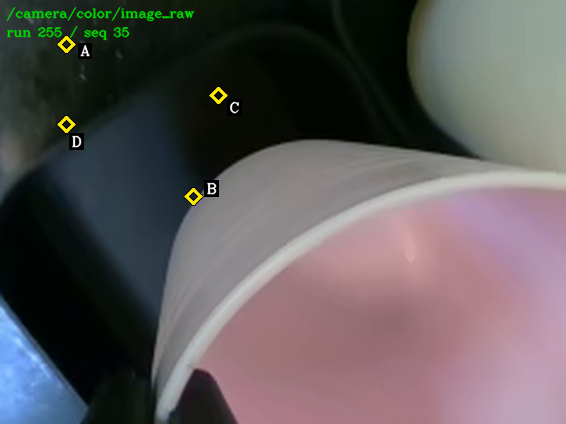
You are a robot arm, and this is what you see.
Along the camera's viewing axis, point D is 0.190m out.
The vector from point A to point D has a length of 0.020m.
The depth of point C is 0.202m.
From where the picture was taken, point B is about 0.207m away.
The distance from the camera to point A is 0.185m.
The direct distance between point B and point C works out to 0.027m.
